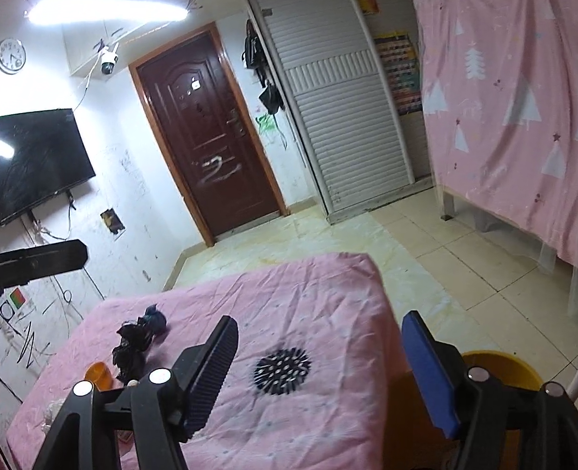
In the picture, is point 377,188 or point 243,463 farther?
point 377,188

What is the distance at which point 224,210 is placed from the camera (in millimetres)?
2775

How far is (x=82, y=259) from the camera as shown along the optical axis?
14.1cm

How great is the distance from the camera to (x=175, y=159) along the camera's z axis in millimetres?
2523

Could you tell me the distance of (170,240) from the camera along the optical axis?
2684mm

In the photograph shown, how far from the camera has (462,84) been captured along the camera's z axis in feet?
3.490

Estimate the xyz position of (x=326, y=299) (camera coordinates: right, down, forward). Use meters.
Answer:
(0.036, 0.064, 0.275)

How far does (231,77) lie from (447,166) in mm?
1939

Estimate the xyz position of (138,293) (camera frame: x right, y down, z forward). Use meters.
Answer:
(-1.098, 0.402, 1.826)

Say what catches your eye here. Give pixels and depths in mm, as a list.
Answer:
- black spiky ball (282, 370): 218 mm
- yellow bin (507, 360): 224 mm

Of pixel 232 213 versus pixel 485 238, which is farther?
pixel 232 213

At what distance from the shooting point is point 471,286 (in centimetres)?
110.9

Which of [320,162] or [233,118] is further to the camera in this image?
[233,118]

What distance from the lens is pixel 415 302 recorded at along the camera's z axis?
1.190m

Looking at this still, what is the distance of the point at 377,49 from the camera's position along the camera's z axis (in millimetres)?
1764

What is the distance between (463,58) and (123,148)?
2661 millimetres

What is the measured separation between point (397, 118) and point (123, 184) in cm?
227.6

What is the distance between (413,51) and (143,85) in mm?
2387
